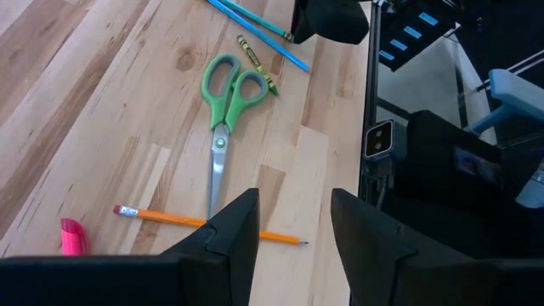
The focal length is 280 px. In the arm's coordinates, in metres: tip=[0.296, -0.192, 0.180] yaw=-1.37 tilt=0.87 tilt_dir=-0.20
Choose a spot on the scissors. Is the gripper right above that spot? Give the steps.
Scissors: pixel (225, 113)
Going straight down, the gripper lands at: (204, 247)
Error right in the picture ≈ 0.006 m
Error up in the picture ≈ 0.144 m
Picture right, in the arm's axes = (cos(yaw), sin(yaw)) = (cos(-1.37), sin(-1.37)) = (0.199, -0.980)
Picture up, in the arm's axes = (-sin(yaw), cos(yaw)) = (0.980, 0.199)
Move = error right × picture right + error up × picture up = 0.006 × (0.199, -0.980) + 0.144 × (0.980, 0.199) = (0.142, 0.023) m
Target = tip + move = (0.296, -0.192) + (0.142, 0.023) = (0.438, -0.169) m
Distance to move = √(0.142² + 0.023²) = 0.144 m
Lined up (within 0.02 m)? 0.144 ≥ 0.02, so no
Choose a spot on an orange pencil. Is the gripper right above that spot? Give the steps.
Orange pencil: pixel (148, 215)
Going straight down, the gripper lands at: (204, 247)
Error right in the picture ≈ -0.054 m
Error up in the picture ≈ 0.025 m
Picture right, in the arm's axes = (cos(yaw), sin(yaw)) = (cos(-1.37), sin(-1.37)) = (0.199, -0.980)
Picture up, in the arm's axes = (-sin(yaw), cos(yaw)) = (0.980, 0.199)
Move = error right × picture right + error up × picture up = -0.054 × (0.199, -0.980) + 0.025 × (0.980, 0.199) = (0.014, 0.058) m
Target = tip + move = (0.296, -0.192) + (0.014, 0.058) = (0.310, -0.134) m
Distance to move = √(0.014² + 0.058²) = 0.060 m
Lined up (within 0.02 m)? 0.060 ≥ 0.02, so no
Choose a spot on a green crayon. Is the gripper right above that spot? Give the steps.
Green crayon: pixel (242, 42)
Going straight down, the gripper lands at: (204, 247)
Error right in the picture ≈ 0.018 m
Error up in the picture ≈ 0.254 m
Picture right, in the arm's axes = (cos(yaw), sin(yaw)) = (cos(-1.37), sin(-1.37)) = (0.199, -0.980)
Picture up, in the arm's axes = (-sin(yaw), cos(yaw)) = (0.980, 0.199)
Move = error right × picture right + error up × picture up = 0.018 × (0.199, -0.980) + 0.254 × (0.980, 0.199) = (0.253, 0.033) m
Target = tip + move = (0.296, -0.192) + (0.253, 0.033) = (0.549, -0.159) m
Distance to move = √(0.253² + 0.033²) = 0.255 m
Lined up (within 0.02 m)? 0.255 ≥ 0.02, so no
